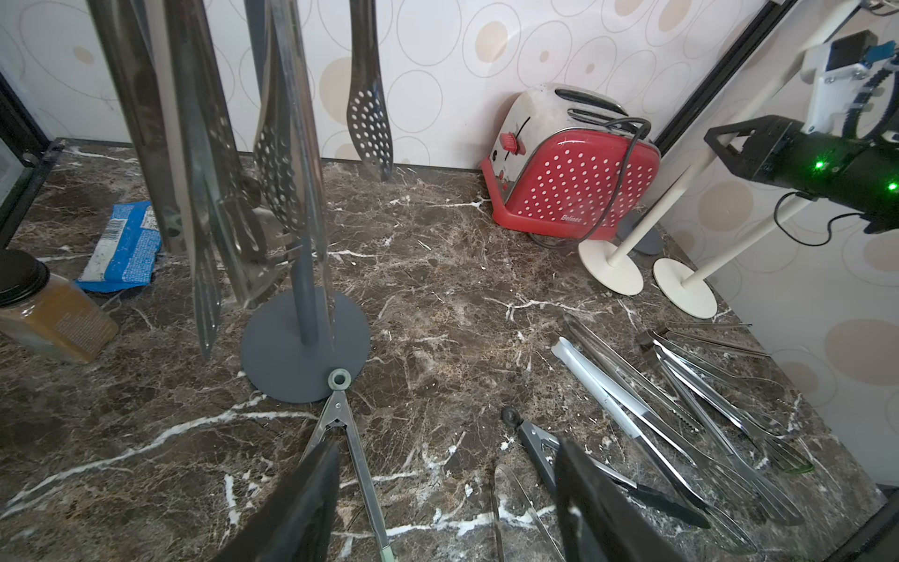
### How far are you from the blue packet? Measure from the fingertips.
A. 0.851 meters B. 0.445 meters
B. 0.445 meters

